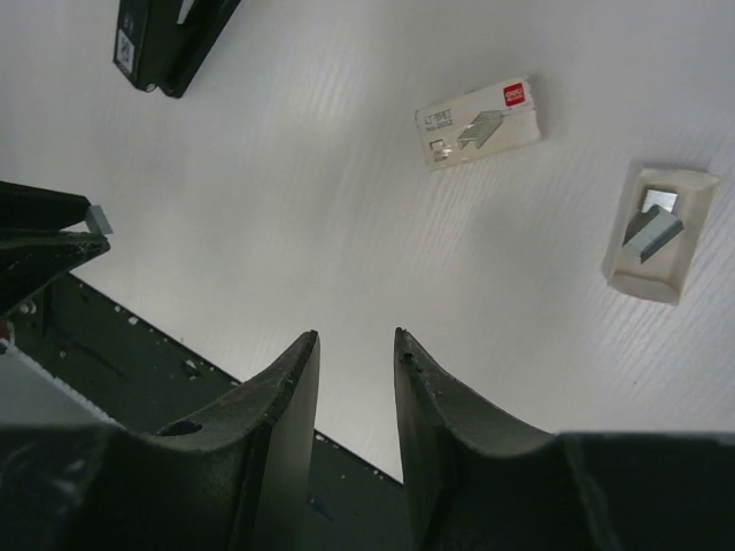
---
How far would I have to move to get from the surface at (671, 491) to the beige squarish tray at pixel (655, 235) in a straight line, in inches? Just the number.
7.8
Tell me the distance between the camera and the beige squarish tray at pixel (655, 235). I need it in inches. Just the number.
7.7
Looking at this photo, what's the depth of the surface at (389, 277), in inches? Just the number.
10.5
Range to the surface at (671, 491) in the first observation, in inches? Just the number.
1.2
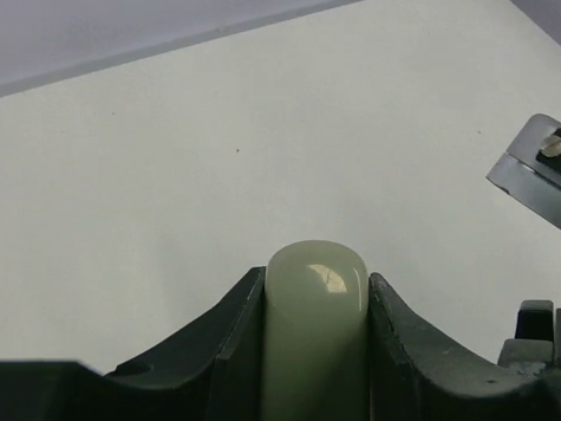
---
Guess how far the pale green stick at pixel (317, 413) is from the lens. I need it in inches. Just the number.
4.2
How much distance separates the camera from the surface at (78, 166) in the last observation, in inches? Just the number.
17.6
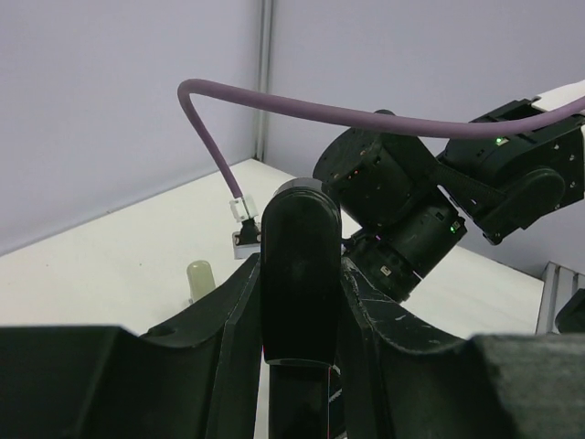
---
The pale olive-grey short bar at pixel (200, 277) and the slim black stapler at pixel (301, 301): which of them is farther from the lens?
pale olive-grey short bar
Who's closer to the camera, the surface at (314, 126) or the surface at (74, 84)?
surface at (74, 84)
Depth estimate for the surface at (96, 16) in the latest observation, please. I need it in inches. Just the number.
21.7
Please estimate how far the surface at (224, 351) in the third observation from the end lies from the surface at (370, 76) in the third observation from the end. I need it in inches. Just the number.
8.7
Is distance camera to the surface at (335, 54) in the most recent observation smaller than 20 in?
No.
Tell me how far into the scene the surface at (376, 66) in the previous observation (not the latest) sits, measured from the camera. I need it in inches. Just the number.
21.0
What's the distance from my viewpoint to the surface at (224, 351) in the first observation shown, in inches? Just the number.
13.3
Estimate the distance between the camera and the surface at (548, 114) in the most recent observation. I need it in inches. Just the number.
8.0
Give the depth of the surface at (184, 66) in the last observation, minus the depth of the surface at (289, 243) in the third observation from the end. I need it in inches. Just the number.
16.6
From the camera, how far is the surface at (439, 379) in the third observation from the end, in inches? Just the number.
3.9
